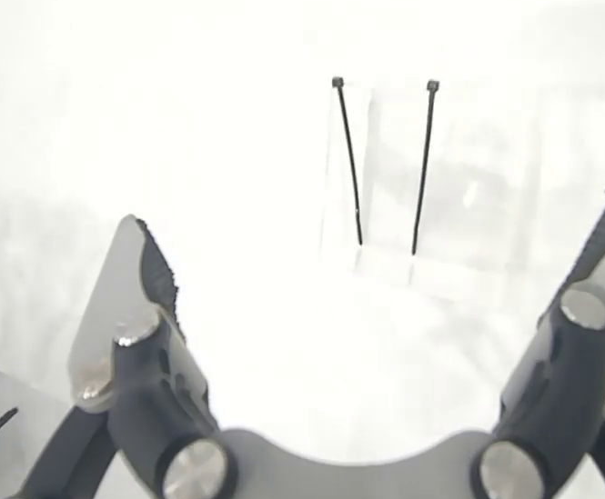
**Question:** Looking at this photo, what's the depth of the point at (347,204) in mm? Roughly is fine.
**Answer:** 239 mm

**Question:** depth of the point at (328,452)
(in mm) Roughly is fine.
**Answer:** 287 mm

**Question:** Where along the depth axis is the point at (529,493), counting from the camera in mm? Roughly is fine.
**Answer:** 52 mm

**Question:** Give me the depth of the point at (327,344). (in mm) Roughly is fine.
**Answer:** 269 mm

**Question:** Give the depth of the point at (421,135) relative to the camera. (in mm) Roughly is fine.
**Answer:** 206 mm

